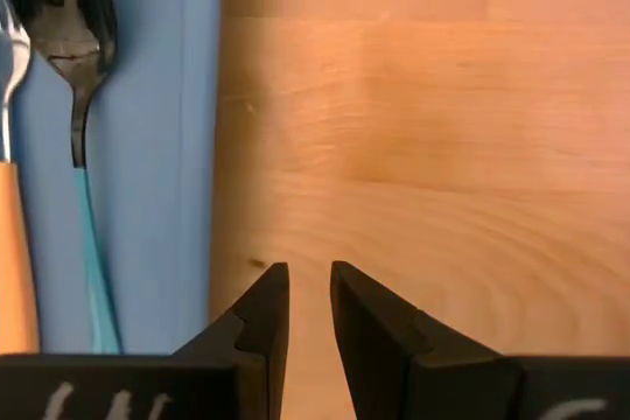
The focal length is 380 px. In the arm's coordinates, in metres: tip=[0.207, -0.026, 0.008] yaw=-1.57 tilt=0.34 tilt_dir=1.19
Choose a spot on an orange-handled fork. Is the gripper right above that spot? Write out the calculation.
Orange-handled fork: at (1, 233)
Going straight down, the gripper lands at: (322, 253)
Offset right in the image ≈ -0.129 m
Offset up in the image ≈ 0.000 m
Image right, in the arm's axes = (cos(yaw), sin(yaw)) = (cos(-1.57), sin(-1.57)) = (0.001, -1.000)
Image up, in the arm's axes = (-sin(yaw), cos(yaw)) = (1.000, 0.001)
Move = offset right · image right + offset up · image up = -0.129 · (0.001, -1.000) + 0.000 · (1.000, 0.001) = (0.000, 0.129) m
Target = tip + move = (0.207, -0.026) + (0.000, 0.129) = (0.207, 0.103) m
Length of the move = √(0.000² + 0.129²) = 0.129 m
Lined up (within 0.02 m)? 0.129 ≥ 0.02, so no
